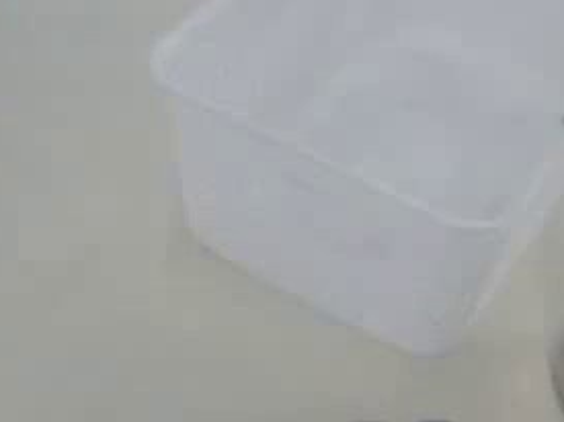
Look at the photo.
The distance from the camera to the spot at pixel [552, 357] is 40.1 cm.
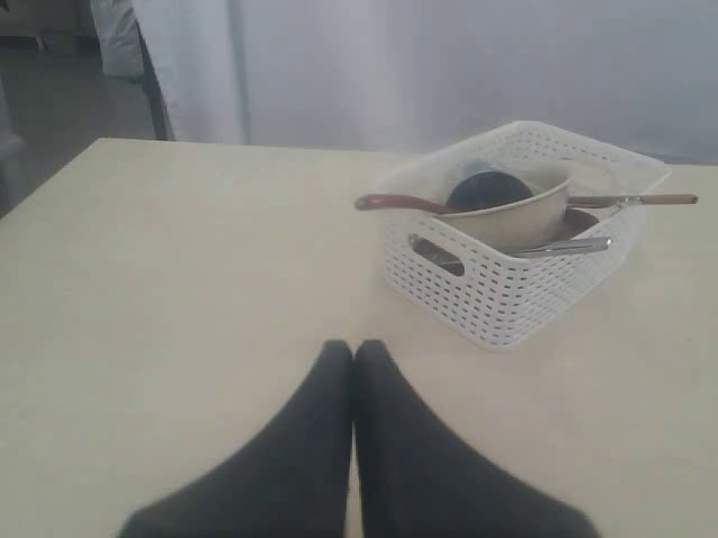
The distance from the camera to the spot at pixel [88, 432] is 34.1 cm.
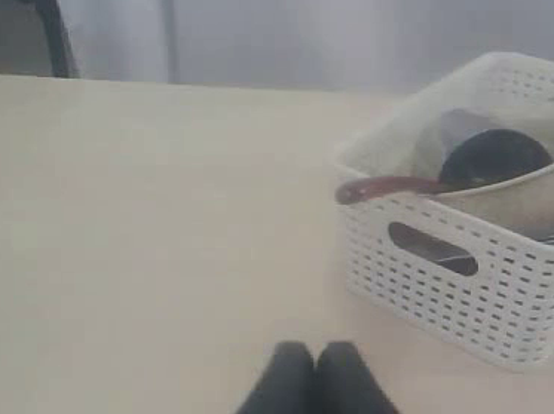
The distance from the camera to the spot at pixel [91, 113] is 67.1 cm.
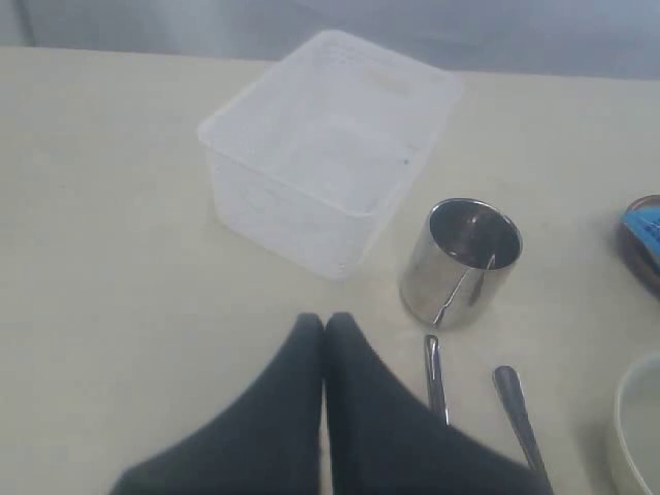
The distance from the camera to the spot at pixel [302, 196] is 34.2 cm.
